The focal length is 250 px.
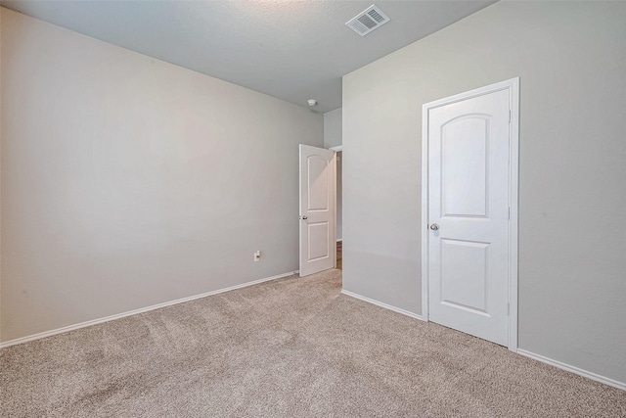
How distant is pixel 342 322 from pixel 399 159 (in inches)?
67.8

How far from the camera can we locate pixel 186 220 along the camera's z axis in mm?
2996

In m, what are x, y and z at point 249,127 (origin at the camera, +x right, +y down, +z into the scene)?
(-0.88, -1.13, 3.54)

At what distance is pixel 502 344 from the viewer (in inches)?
78.8

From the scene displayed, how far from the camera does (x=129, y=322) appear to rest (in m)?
2.46

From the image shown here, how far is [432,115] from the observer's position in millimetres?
2367

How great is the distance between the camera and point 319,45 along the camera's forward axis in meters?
2.50

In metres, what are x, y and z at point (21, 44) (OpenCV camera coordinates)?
(-2.39, -1.34, 2.08)

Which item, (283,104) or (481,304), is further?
(283,104)

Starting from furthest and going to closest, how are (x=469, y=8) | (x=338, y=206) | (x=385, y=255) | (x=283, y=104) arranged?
(x=338, y=206)
(x=283, y=104)
(x=385, y=255)
(x=469, y=8)

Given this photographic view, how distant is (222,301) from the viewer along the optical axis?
117 inches

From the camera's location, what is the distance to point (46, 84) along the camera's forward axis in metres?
2.18

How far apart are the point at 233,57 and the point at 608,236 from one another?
3.42 metres

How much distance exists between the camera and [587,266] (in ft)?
5.39

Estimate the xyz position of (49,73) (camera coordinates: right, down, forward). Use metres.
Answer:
(-2.27, -1.16, 2.19)

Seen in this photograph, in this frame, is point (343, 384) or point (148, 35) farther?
point (148, 35)

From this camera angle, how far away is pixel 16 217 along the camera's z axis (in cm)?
207

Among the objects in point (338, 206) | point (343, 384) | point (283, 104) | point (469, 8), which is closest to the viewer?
point (343, 384)

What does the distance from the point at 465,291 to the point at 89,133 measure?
3.70 meters

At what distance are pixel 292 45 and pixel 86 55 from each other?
6.28 ft

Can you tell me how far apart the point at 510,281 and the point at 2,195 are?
403 centimetres

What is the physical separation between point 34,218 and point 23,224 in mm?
76

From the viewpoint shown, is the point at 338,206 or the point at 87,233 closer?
the point at 87,233
